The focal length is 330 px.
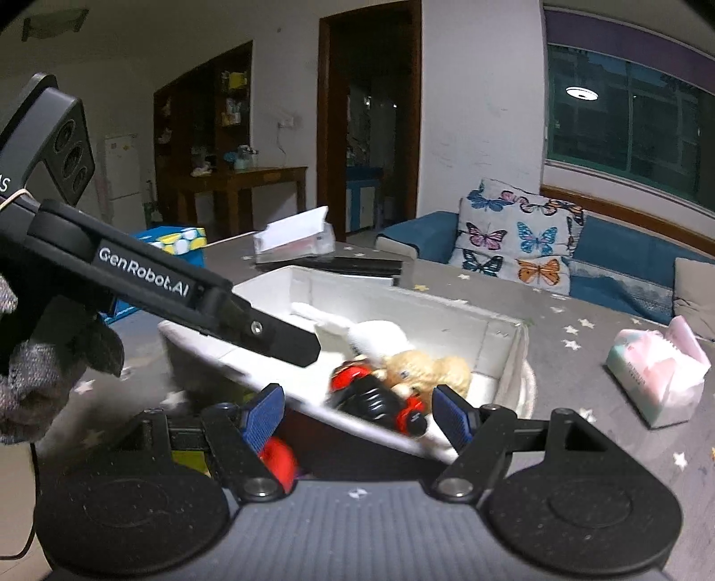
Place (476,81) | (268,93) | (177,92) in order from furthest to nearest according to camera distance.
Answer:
(177,92), (268,93), (476,81)

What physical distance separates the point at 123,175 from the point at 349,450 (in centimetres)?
457.2

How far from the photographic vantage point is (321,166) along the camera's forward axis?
2.47m

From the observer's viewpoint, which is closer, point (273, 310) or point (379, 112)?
point (273, 310)

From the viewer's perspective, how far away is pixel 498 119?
1630 millimetres

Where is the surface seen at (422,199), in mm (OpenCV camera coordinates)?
(434, -734, 2111)

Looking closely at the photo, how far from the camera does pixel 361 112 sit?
11.602ft

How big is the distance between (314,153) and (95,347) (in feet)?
8.71

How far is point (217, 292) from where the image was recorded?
11.1 cm

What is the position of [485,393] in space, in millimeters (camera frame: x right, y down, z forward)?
(123, 82, 297)

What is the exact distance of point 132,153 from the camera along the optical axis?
3212mm

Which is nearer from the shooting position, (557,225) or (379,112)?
(557,225)

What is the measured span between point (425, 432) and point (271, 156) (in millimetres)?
2951

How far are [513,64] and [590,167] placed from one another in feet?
3.28

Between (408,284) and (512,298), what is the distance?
0.579 ft

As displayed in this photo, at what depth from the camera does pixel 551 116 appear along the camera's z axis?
1.87 meters

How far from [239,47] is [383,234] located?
8.942 feet

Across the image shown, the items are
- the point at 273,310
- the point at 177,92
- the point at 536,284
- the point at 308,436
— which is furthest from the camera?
the point at 177,92

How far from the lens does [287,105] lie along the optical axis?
7.776 ft

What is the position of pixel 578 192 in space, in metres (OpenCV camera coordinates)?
(1.521, -0.805, 1.814)

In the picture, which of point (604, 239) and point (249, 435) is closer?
point (249, 435)

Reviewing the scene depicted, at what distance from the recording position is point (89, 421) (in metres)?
0.23

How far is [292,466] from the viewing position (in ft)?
0.61
